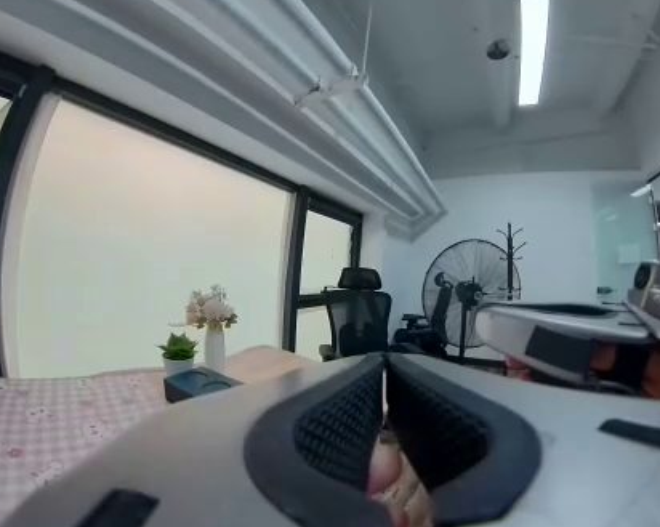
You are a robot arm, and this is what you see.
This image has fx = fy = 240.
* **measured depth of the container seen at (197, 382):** 27 in.
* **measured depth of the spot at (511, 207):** 99 in.
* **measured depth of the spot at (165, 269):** 49 in.
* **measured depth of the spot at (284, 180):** 70 in.
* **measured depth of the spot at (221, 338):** 35 in.
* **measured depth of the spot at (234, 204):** 61 in.
